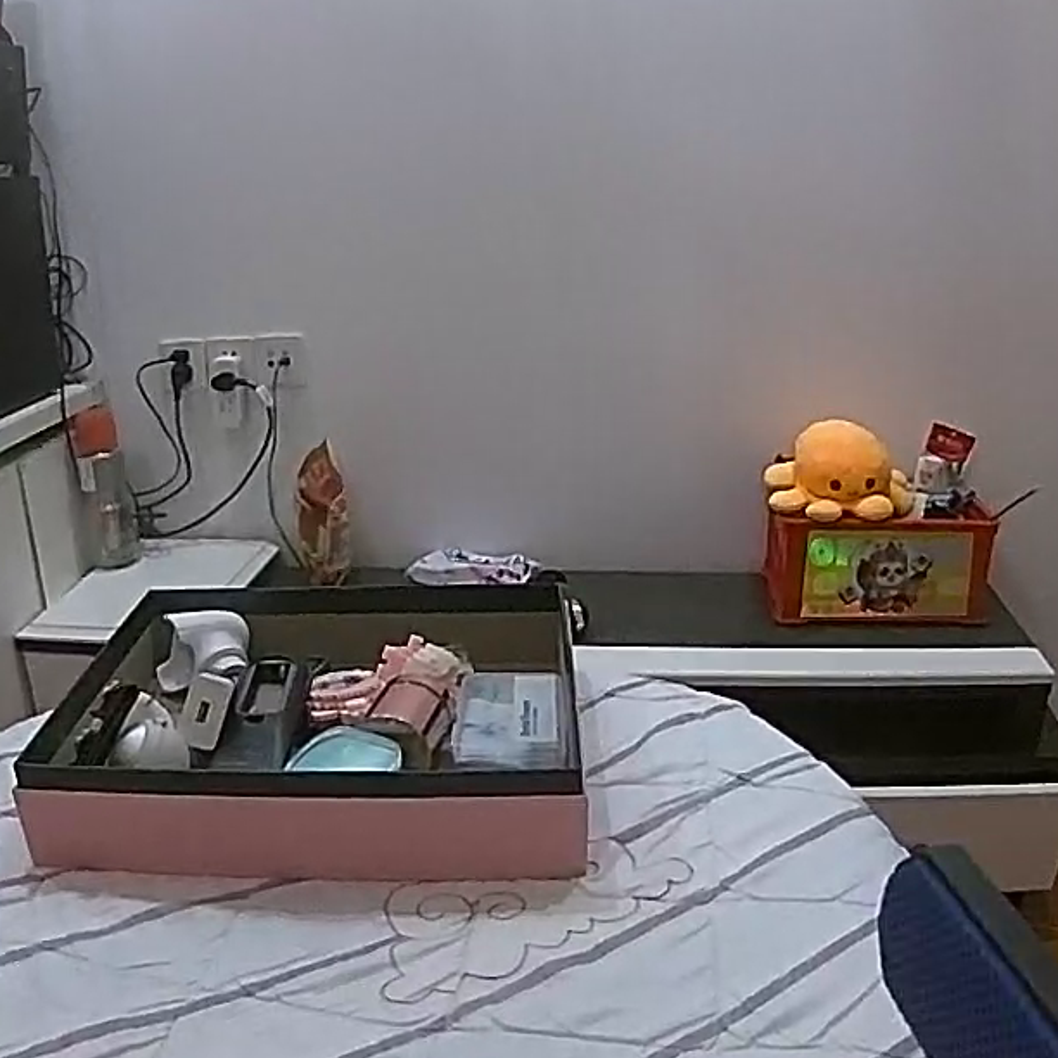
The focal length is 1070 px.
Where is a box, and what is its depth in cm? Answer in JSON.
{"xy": [452, 823], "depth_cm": 48.1}
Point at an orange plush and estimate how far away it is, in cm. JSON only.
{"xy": [837, 472], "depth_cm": 139.8}
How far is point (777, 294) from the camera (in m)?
1.529
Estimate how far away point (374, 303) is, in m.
1.638
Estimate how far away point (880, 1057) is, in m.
0.349
